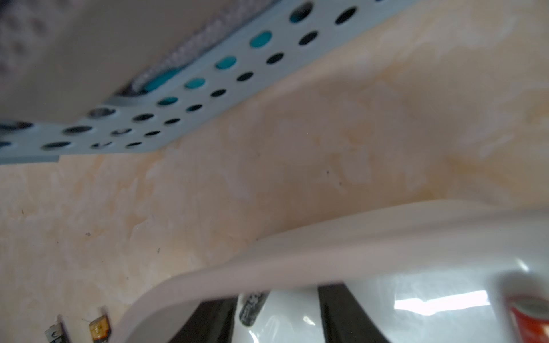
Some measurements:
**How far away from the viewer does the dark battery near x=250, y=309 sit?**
Approx. 0.108 m.

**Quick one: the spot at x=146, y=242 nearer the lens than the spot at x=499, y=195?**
No.

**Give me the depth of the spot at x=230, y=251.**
Approx. 0.119 m.

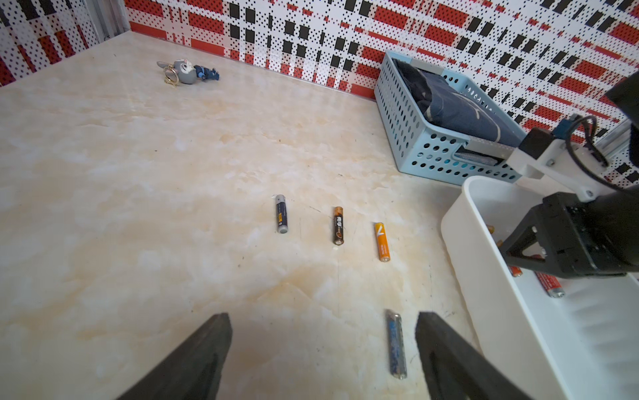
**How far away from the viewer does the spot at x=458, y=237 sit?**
Approx. 0.248 m.

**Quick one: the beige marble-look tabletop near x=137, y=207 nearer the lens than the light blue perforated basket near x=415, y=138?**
Yes.

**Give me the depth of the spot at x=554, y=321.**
Approx. 0.246 m.

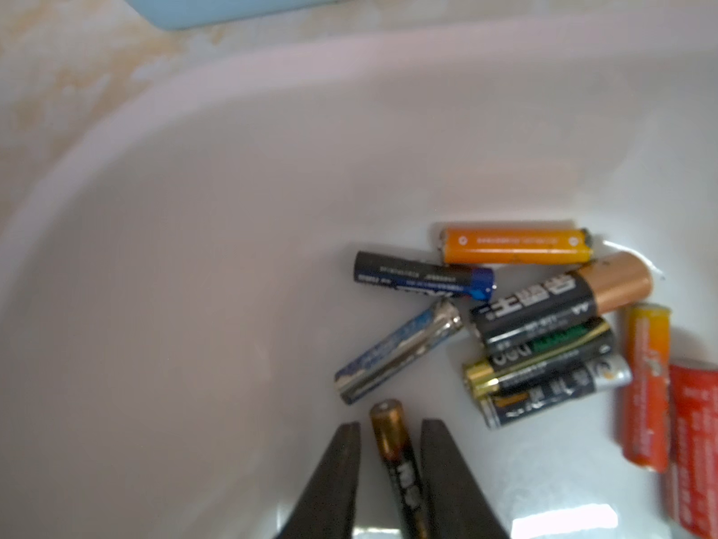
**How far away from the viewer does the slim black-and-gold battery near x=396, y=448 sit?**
Approx. 0.092 m.

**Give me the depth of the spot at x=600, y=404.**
Approx. 0.088 m.

